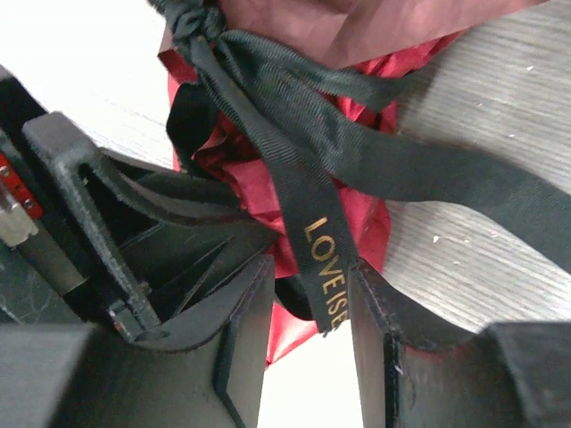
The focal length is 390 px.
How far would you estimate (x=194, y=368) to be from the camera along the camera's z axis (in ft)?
0.180

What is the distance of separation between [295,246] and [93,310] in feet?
0.223

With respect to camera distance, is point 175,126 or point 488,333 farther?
point 175,126

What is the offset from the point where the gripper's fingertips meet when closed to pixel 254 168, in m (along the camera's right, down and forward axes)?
(-0.022, -0.040, 0.022)

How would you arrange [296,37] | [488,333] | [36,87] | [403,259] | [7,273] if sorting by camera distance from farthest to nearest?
1. [36,87]
2. [403,259]
3. [296,37]
4. [7,273]
5. [488,333]

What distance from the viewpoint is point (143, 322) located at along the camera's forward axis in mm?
126

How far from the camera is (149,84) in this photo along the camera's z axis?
0.250m

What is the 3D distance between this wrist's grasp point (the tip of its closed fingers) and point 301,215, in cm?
2.3

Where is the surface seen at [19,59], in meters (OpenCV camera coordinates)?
(-0.208, -0.122, 0.320)

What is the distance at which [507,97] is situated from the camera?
0.485ft

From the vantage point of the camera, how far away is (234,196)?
179mm

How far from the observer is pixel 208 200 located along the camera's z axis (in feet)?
0.570

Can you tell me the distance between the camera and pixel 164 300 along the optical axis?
0.462 ft

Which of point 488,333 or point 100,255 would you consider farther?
point 100,255

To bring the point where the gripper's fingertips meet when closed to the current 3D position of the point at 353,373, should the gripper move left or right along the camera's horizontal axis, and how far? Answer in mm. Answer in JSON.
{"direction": "right", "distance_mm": 28}

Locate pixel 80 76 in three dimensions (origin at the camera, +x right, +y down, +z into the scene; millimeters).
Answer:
(-144, -97, 284)

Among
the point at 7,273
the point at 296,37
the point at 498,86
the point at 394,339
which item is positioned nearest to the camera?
the point at 394,339

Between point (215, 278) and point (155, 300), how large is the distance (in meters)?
0.027

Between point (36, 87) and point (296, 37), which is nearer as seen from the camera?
point (296, 37)

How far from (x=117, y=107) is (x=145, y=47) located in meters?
0.047

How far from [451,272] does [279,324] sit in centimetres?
8.6

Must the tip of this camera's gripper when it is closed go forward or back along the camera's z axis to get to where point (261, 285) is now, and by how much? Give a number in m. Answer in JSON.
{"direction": "back", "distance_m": 0.032}

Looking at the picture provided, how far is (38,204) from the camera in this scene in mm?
99

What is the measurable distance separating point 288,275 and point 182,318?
3.68 inches

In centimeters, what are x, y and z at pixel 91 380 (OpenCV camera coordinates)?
(-1.8, 1.5, 3.6)

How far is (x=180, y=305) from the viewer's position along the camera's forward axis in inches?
5.69
